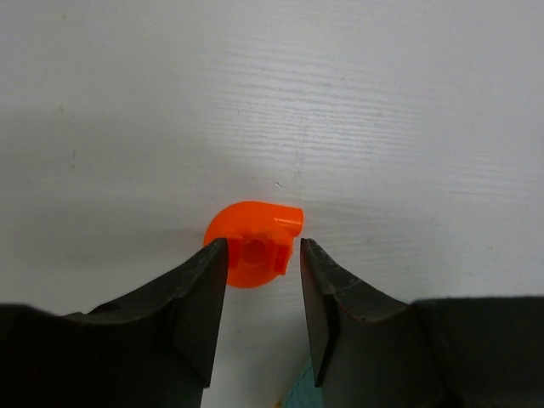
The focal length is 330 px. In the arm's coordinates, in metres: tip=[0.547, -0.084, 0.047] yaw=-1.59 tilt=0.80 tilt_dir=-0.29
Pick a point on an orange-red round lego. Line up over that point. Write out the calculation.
Orange-red round lego: at (259, 231)
Going straight down, the gripper lands at: (255, 239)
Offset right in the image ≈ 0.003 m
Offset up in the image ≈ 0.003 m
Image right, in the arm's axes = (cos(yaw), sin(yaw)) = (cos(-1.59), sin(-1.59)) = (-0.019, -1.000)
Image up, in the arm's axes = (-sin(yaw), cos(yaw)) = (1.000, -0.019)
Move = offset right × image right + offset up × image up = 0.003 × (-0.019, -1.000) + 0.003 × (1.000, -0.019) = (0.003, -0.003) m
Goal = tip + move = (0.547, -0.084) + (0.003, -0.003) = (0.550, -0.087) m
Length of the move = √(0.003² + (-0.003)²) = 0.004 m
Lined up already (within 0.02 m)? 0.004 < 0.02, so yes
